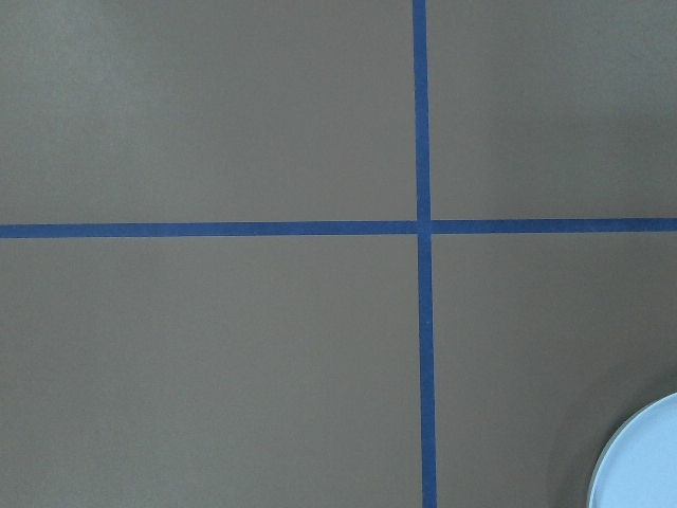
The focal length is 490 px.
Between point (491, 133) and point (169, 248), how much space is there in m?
0.251

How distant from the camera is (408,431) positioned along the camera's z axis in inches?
13.73

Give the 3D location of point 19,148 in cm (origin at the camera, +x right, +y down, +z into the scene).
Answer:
(-24.1, -8.1, 37.0)

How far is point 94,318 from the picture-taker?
360mm

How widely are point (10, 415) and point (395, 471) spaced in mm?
283

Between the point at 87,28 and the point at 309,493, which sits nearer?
the point at 309,493

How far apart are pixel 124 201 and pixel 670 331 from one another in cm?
40.7

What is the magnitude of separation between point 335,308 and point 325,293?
0.013 metres

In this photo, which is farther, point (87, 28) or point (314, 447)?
point (87, 28)

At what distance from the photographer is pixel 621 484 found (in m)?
0.336

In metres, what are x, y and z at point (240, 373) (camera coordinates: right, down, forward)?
(-0.071, 0.084, 0.355)

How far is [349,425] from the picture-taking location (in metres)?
0.350

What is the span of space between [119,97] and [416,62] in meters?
0.225

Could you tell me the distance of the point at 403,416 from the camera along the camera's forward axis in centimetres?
35.0

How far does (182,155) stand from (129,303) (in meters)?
0.116

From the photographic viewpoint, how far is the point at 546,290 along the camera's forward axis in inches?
13.91

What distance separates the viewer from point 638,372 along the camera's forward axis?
348 mm

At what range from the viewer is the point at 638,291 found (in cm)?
35.2

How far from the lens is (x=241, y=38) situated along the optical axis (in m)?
0.370

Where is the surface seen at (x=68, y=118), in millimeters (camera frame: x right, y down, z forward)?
(-204, -104, 370)
